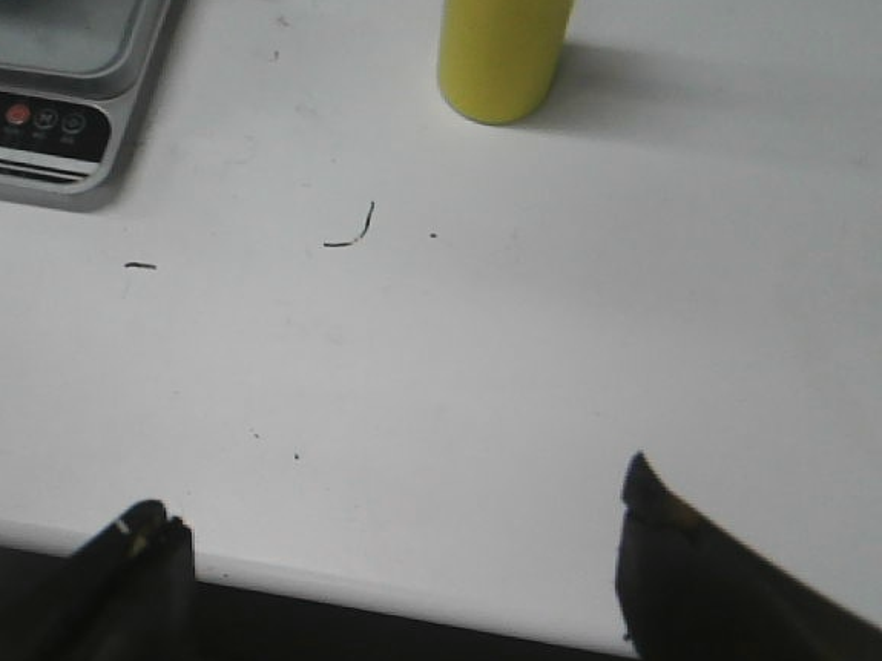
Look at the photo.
Input: What's the spacing between the jaw tips and the bottle located at (502, 39) in metres? Answer in JSON.
Output: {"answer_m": 0.297}
Input: Lateral shift needed to align the end effector with the scale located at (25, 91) in metres? Answer in JSON. Positive means right.
Output: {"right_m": -0.191}
Input: In camera terms, does the TCP go up or down to point at the scale? Answer in JSON.
Output: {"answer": "up"}
Input: Does the TCP fall short of the scale after 0.6 m along its heading? Answer in JSON.
Output: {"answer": false}
